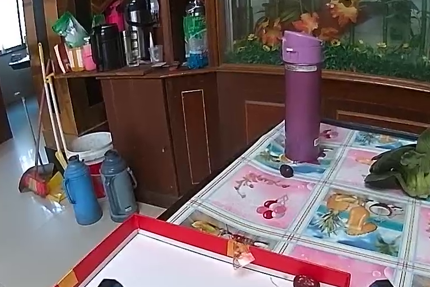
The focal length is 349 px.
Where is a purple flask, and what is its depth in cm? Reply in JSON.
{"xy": [302, 97], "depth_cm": 54.9}
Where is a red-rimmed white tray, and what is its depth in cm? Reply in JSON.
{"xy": [194, 236], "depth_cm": 38.2}
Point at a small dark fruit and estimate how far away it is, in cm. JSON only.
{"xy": [287, 171], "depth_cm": 55.1}
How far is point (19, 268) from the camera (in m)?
1.398
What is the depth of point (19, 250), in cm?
151.3
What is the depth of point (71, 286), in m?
0.313
